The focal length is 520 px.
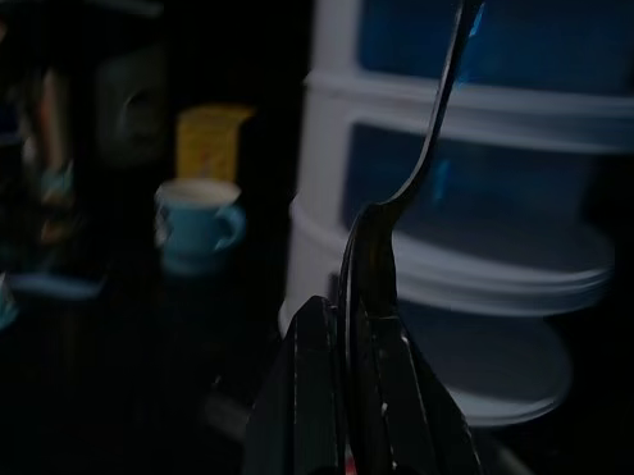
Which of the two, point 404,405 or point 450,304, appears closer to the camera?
point 404,405

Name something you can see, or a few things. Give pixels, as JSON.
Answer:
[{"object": "thin metal fork", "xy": [422, 156]}]

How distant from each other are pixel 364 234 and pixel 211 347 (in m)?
0.355

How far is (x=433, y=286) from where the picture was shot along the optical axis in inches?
12.74

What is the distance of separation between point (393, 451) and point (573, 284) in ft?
1.021

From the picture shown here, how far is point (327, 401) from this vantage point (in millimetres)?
75

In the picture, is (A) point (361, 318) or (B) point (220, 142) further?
(B) point (220, 142)

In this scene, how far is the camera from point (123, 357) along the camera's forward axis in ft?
1.347

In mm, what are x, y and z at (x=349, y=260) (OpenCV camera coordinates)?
(7, 5, 107)

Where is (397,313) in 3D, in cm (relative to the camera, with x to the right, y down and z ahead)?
(1.4, 1.4, 9.4)

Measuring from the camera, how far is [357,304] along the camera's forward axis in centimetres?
9.4

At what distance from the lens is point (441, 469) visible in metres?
0.066

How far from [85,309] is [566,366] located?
1.361ft

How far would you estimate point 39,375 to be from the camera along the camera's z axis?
0.376 m

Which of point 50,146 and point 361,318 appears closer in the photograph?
point 361,318

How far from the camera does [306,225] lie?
376 millimetres

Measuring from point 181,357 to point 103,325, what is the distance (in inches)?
3.37

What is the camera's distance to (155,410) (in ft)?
1.167
